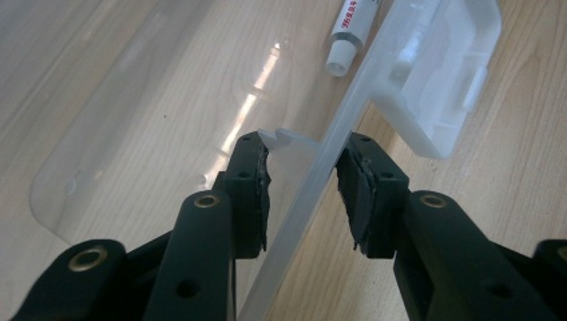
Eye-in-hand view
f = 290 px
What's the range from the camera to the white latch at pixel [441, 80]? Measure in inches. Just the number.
4.5
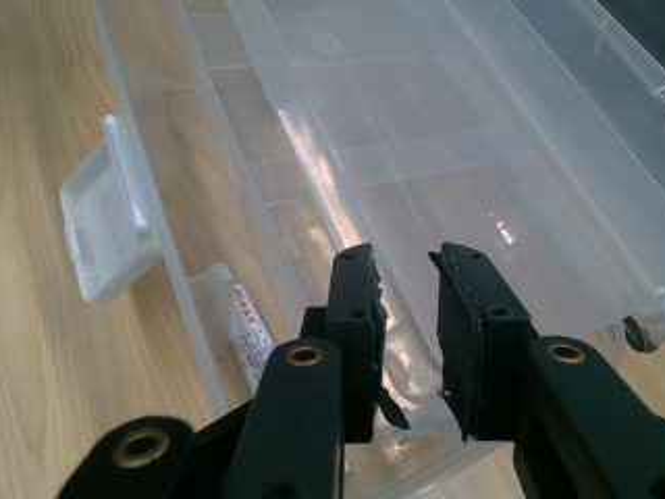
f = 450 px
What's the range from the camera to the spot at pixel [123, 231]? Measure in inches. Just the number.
8.0
